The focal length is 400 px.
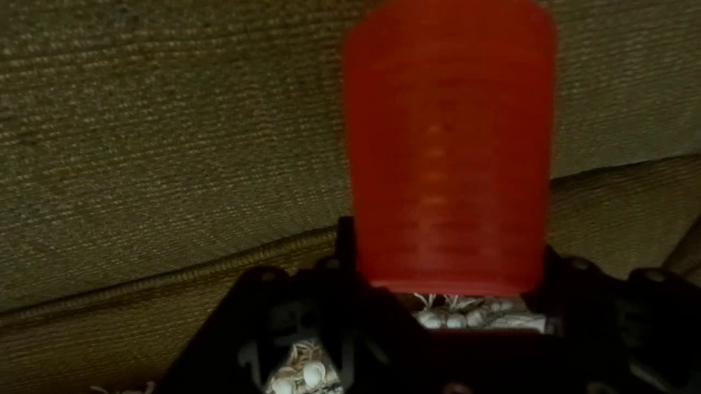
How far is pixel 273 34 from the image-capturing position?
15.0 cm

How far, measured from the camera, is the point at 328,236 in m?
0.26

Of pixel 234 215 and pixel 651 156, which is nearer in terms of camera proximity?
pixel 234 215

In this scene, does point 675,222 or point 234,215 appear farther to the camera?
point 675,222

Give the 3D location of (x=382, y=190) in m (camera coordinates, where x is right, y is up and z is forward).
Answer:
(0.010, 0.003, 0.130)

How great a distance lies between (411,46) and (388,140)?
2.8 centimetres

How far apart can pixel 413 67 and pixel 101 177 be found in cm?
14.4

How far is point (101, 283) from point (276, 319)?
18.1 cm

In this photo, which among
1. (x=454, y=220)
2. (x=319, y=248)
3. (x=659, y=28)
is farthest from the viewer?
(x=319, y=248)

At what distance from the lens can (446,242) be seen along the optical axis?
0.401 feet

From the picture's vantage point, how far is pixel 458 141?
0.388 ft

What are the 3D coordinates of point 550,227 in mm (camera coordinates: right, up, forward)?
(144, -21, 293)

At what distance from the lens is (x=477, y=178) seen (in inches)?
4.70

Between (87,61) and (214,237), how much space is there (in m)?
0.11

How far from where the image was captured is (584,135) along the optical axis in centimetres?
23.2

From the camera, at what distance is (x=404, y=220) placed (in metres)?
0.13

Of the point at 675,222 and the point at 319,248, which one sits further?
the point at 675,222

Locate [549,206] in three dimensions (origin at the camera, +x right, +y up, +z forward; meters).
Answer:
(0.140, -0.006, 0.287)

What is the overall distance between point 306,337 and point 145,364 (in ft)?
0.64

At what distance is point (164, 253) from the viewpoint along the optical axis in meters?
0.23

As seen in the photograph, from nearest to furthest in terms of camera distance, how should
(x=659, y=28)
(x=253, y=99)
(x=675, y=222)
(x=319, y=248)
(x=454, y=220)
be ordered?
(x=454, y=220) < (x=253, y=99) < (x=659, y=28) < (x=319, y=248) < (x=675, y=222)

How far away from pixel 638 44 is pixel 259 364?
22.0 cm

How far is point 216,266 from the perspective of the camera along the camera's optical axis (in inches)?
10.05
